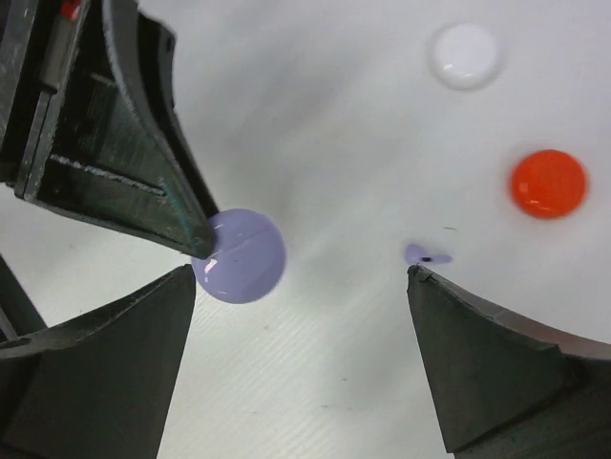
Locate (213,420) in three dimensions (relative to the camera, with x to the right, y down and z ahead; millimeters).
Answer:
(-71, 147, 287)

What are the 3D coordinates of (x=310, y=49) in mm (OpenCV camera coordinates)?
(5, -154, 316)

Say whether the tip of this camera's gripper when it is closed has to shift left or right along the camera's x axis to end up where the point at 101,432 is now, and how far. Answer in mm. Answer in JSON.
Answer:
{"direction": "left", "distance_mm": 43}

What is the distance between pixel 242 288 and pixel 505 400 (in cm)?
13.4

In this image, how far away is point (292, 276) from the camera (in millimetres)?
292

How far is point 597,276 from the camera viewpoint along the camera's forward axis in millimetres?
256

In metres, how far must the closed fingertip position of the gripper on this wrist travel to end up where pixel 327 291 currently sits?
0.141

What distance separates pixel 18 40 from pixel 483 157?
0.282 m

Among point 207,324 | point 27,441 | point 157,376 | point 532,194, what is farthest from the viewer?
point 207,324

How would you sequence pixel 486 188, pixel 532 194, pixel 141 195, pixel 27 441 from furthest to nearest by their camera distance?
pixel 486 188 → pixel 532 194 → pixel 141 195 → pixel 27 441

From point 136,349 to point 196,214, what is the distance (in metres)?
0.089

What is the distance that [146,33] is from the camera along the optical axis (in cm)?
18.7

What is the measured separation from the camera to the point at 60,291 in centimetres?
32.5

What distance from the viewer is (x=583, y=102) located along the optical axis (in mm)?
273

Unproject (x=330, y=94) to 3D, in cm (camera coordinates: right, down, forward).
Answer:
(2.1, -11.3, 30.7)

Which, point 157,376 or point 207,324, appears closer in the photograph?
point 157,376

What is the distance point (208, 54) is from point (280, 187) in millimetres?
142

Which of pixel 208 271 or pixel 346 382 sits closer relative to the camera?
pixel 208 271

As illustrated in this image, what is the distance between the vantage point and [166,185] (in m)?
0.172

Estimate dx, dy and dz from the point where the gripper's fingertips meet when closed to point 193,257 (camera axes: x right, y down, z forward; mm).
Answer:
(-54, -3, 37)

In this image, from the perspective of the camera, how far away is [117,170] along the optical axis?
0.550ft

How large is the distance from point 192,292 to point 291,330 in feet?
0.505

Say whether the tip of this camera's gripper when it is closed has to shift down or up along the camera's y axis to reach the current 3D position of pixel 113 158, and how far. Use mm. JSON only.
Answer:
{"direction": "up", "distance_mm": 49}

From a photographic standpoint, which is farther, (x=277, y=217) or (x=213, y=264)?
(x=277, y=217)

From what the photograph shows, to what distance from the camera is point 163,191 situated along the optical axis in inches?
6.79

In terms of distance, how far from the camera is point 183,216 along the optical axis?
0.576 ft

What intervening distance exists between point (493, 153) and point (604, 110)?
8.4 centimetres
